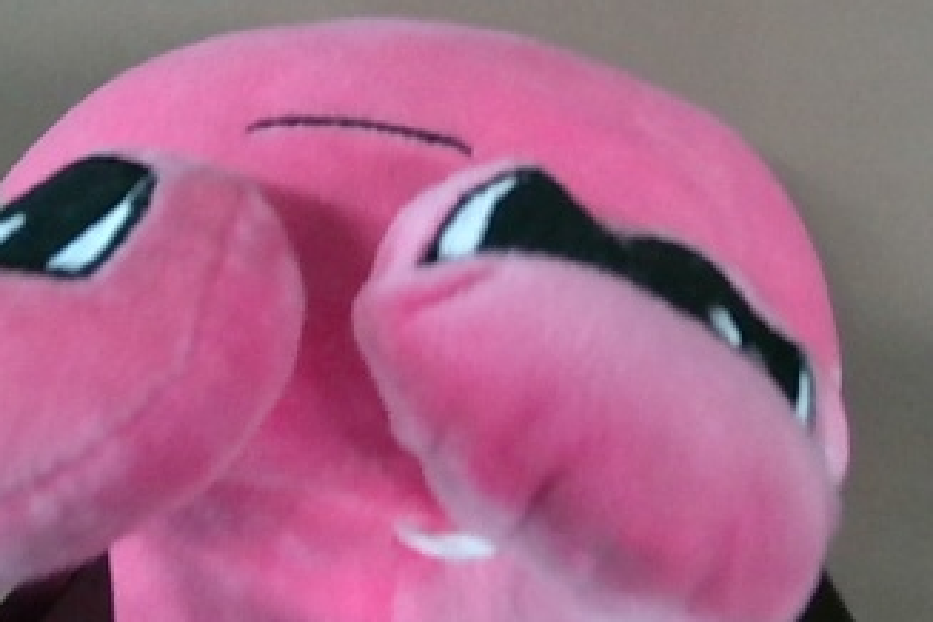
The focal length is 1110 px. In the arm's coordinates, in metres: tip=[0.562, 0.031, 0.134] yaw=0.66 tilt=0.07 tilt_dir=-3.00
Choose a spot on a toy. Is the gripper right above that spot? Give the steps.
Toy: pixel (415, 340)
Going straight down, the gripper lands at: (448, 577)
Error right in the picture ≈ 0.005 m (as if seen from straight overhead; perspective puts the point's pixel left of the landing spot)
Error up in the picture ≈ 0.048 m
Picture right, in the arm's axes = (cos(yaw), sin(yaw)) = (cos(0.66), sin(0.66)) = (0.790, 0.613)
Picture up, in the arm's axes = (-sin(yaw), cos(yaw)) = (-0.613, 0.790)
Move = error right × picture right + error up × picture up = 0.005 × (0.790, 0.613) + 0.048 × (-0.613, 0.790) = (-0.025, 0.041) m
Target = tip + move = (0.562, 0.031) + (-0.025, 0.041) = (0.537, 0.072) m
Length of the move = √((-0.025)² + 0.041²) = 0.048 m
Lined up (within 0.02 m)? 0.048 ≥ 0.02, so no
